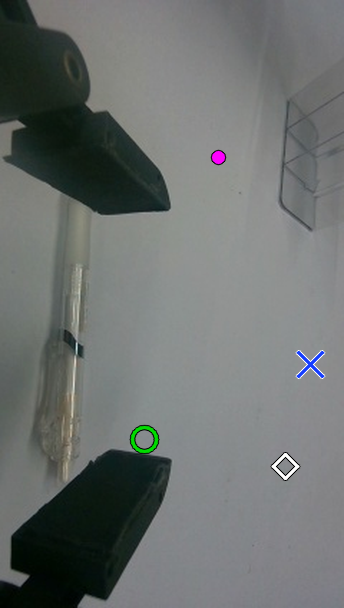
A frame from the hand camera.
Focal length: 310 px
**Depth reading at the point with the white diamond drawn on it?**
240 millimeters.

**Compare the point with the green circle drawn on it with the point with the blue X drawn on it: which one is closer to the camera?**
The point with the green circle drawn on it.

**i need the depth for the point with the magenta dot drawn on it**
235 millimeters.

